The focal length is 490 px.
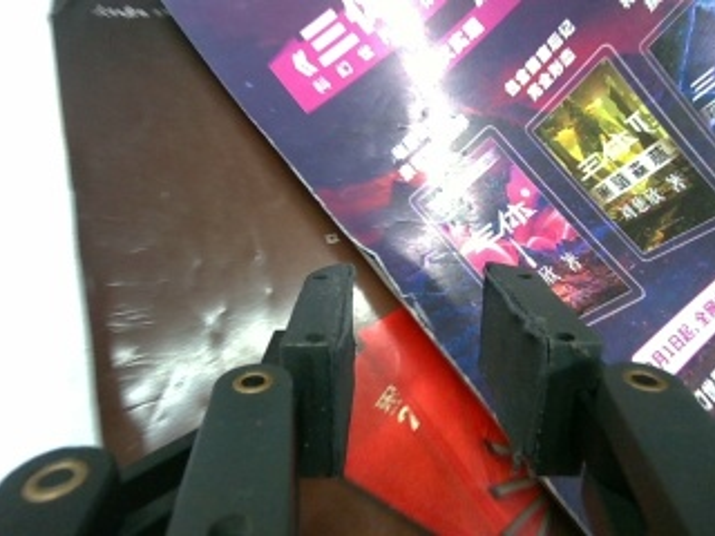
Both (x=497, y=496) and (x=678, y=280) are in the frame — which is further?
(x=678, y=280)

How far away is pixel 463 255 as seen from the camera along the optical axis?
5.19 inches

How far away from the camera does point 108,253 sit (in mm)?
135

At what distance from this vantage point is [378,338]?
0.433 feet

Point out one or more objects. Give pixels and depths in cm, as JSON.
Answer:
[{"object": "purple cover", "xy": [599, 144], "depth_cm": 15.4}, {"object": "dark brown magazine", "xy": [195, 224], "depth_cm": 14.3}]

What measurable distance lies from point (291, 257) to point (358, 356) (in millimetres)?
35

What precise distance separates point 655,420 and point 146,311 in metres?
0.117

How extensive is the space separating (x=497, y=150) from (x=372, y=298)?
6.6 cm

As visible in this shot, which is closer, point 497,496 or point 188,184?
point 497,496

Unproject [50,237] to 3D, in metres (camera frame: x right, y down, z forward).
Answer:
(-0.088, -0.009, 0.142)

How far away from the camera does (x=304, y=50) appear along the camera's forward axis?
0.170 m

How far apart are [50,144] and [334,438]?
0.141m

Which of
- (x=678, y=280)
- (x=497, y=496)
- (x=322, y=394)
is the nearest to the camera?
(x=322, y=394)

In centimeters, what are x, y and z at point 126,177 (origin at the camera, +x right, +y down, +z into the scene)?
(-6.9, -2.7, 14.8)

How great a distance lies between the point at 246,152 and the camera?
0.520 feet

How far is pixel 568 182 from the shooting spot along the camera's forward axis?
15.0cm

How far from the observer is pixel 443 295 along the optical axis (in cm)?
12.3

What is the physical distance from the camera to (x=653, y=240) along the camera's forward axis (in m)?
0.143
